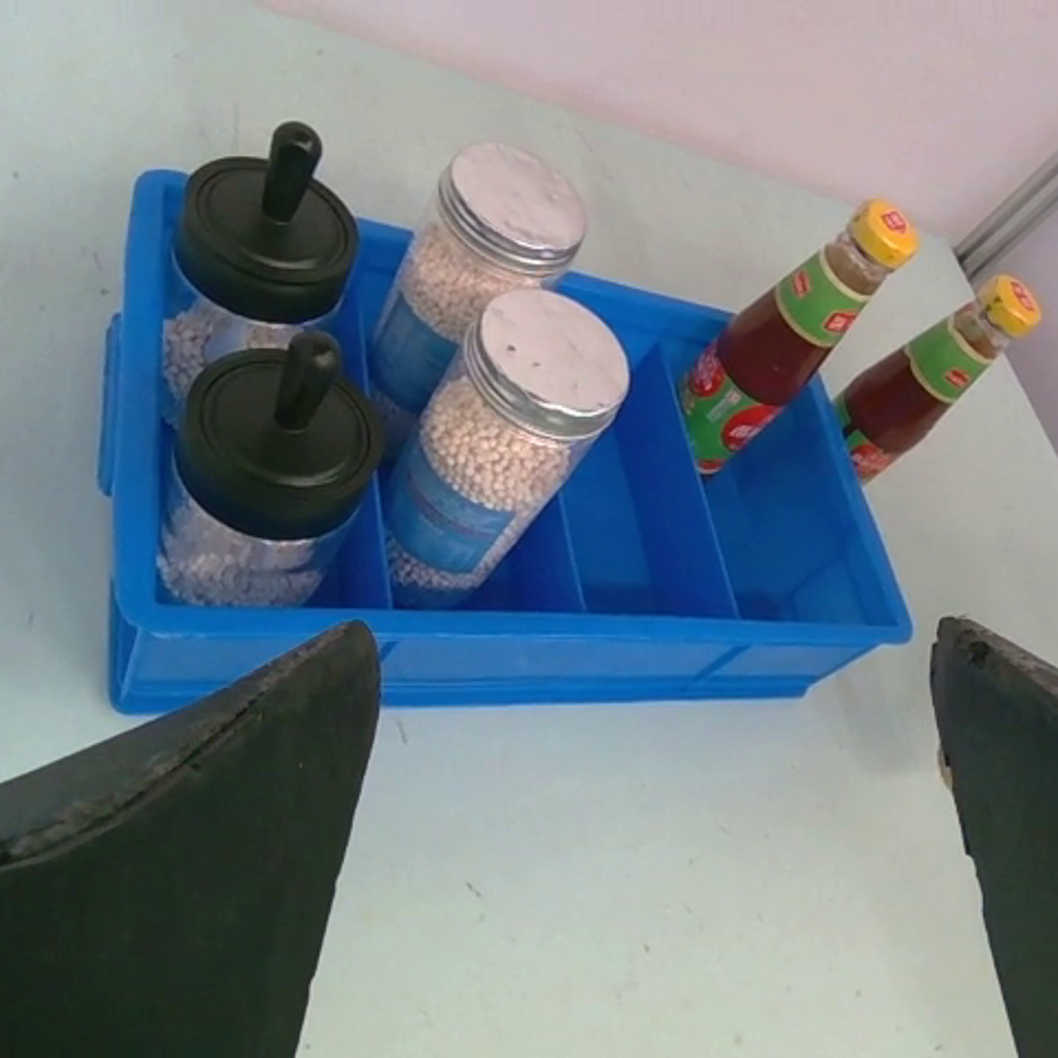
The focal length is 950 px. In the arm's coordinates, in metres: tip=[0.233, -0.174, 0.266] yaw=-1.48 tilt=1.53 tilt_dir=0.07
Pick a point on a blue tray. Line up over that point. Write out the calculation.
Blue tray: pixel (688, 585)
Where the gripper would land: (267, 964)
Error right in the image ≈ 0.151 m
Error up in the image ≈ 0.187 m
Image right, in the arm's axes = (cos(yaw), sin(yaw)) = (cos(-1.48), sin(-1.48)) = (0.091, -0.996)
Image up, in the arm's axes = (-sin(yaw), cos(yaw)) = (0.996, 0.091)
Move = error right × image right + error up × image up = 0.151 × (0.091, -0.996) + 0.187 × (0.996, 0.091) = (0.200, -0.133) m
New position = tip + move = (0.233, -0.174) + (0.200, -0.133) = (0.433, -0.307) m
Distance to move = √(0.200² + (-0.133)²) = 0.240 m
Lined up to begin with (within 0.02 m)? 0.240 ≥ 0.02, so no
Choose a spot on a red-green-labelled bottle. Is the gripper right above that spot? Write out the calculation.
Red-green-labelled bottle: pixel (902, 395)
Where the gripper would land: (267, 964)
Error right in the image ≈ 0.239 m
Error up in the image ≈ 0.296 m
Image right, in the arm's axes = (cos(yaw), sin(yaw)) = (cos(-1.48), sin(-1.48)) = (0.091, -0.996)
Image up, in the arm's axes = (-sin(yaw), cos(yaw)) = (0.996, 0.091)
Move = error right × image right + error up × image up = 0.239 × (0.091, -0.996) + 0.296 × (0.996, 0.091) = (0.317, -0.211) m
New position = tip + move = (0.233, -0.174) + (0.317, -0.211) = (0.550, -0.385) m
Distance to move = √(0.317² + (-0.211)²) = 0.381 m
Lined up (within 0.02 m)? 0.381 ≥ 0.02, so no
